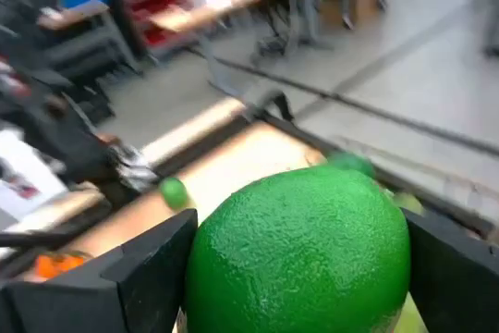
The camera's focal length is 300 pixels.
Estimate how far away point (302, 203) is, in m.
0.082
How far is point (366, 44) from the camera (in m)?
2.869
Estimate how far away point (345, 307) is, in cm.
7.0
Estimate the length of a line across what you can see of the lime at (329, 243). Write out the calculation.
Real size ≈ 6.2 cm
Edges: (193, 243), (409, 243)
Size in pixels = 409 - 193 = 216 px
